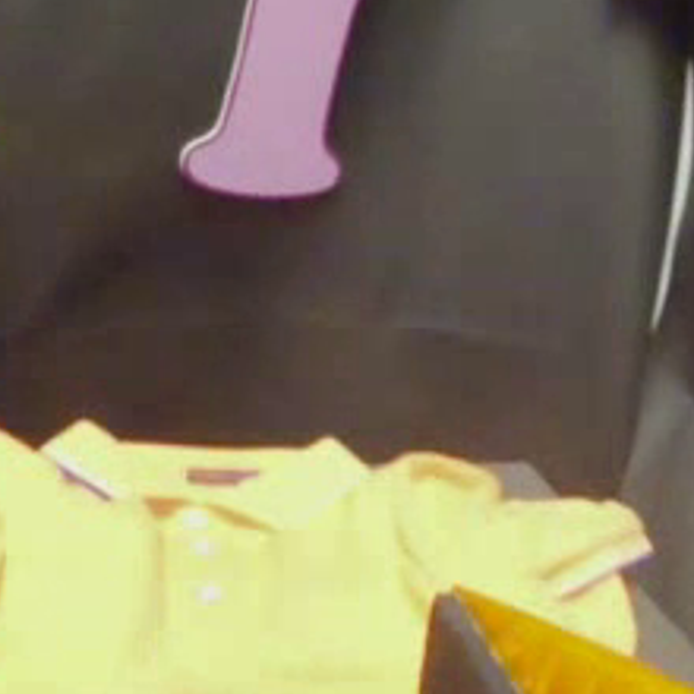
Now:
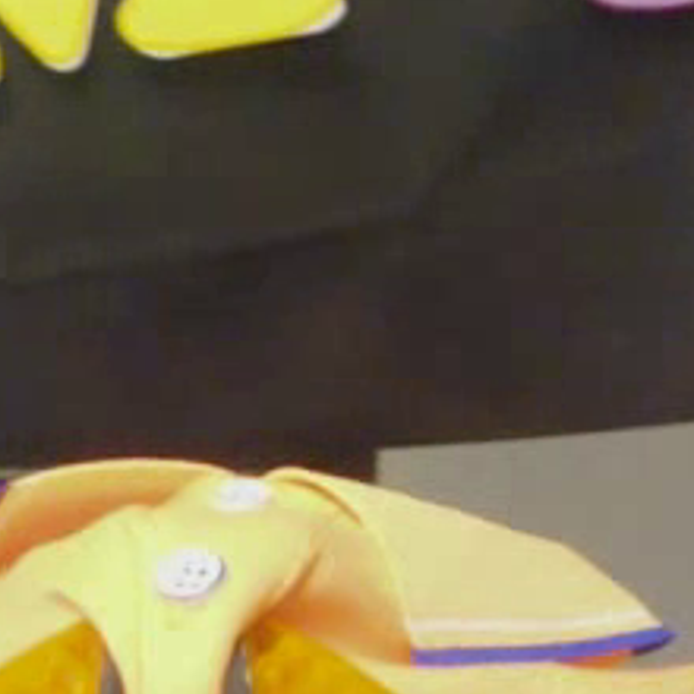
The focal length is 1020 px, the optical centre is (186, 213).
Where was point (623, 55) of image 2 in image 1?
[223, 228]
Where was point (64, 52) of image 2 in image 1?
out of view
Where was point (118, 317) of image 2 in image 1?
out of view
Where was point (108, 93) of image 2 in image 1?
out of view
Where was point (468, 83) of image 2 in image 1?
[64, 226]
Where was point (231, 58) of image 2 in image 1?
out of view
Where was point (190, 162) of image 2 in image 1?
out of view
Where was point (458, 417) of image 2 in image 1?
hidden
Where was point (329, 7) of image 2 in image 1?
out of view
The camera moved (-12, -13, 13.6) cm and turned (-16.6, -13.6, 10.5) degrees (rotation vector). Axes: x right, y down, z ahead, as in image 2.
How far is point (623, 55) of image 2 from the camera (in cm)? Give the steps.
Match in image 1: (223, 228)
Lens distortion: too large to triangulate
Depth ≈ 68.1 cm
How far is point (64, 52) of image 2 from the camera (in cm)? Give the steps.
Match in image 1: out of view, so can't triangulate
Depth ≈ 70.0 cm
